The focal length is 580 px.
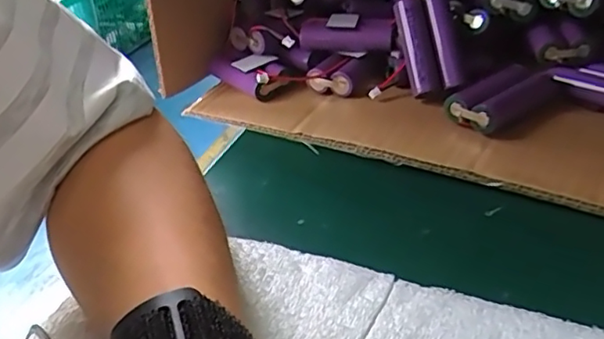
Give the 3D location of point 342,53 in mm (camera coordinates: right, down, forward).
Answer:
(29, -84, 425)

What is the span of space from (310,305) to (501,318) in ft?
0.258

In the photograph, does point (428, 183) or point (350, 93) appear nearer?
point (428, 183)

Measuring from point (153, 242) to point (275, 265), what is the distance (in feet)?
0.255

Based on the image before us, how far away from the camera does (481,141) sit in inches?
14.00

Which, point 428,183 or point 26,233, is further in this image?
point 428,183

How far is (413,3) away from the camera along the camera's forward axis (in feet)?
1.305

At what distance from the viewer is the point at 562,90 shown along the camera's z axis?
390mm

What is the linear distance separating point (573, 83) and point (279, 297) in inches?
9.97

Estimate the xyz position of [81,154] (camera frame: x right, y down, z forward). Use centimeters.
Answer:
(-10.0, -0.7, 25.5)

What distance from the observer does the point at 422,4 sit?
394 mm

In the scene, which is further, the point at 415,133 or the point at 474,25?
the point at 474,25

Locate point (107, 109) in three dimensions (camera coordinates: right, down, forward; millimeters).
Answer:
(-89, -27, 260)

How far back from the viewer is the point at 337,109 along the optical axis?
39.8cm

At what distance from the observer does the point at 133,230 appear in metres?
0.219

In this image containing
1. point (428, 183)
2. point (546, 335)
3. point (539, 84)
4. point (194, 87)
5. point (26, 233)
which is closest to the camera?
point (546, 335)

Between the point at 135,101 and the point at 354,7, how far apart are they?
236 millimetres

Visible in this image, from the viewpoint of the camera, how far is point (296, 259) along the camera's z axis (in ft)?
0.911

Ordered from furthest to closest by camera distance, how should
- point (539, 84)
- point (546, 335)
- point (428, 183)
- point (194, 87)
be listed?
point (194, 87)
point (539, 84)
point (428, 183)
point (546, 335)

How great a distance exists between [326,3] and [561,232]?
250 mm

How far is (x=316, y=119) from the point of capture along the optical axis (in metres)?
0.397

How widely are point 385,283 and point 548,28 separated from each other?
0.765ft

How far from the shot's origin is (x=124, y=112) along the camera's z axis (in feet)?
0.862
